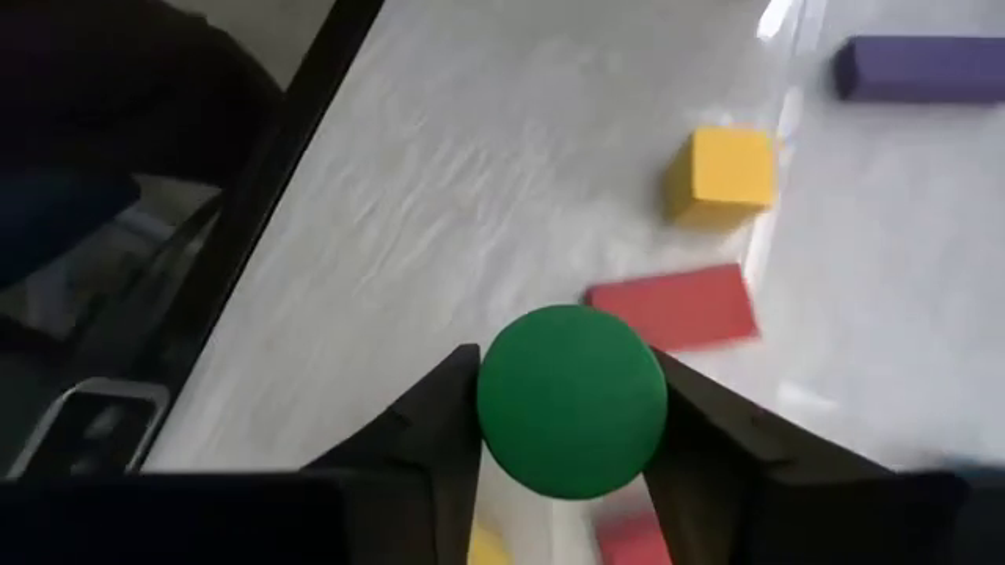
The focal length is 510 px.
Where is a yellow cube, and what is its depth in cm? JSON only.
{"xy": [723, 170], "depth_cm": 18.9}
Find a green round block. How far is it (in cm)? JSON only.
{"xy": [569, 399], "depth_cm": 7.6}
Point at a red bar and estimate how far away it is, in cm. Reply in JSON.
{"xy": [674, 306], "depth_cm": 19.3}
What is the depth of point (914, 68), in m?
0.218
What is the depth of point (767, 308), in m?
0.210
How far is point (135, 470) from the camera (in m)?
0.188
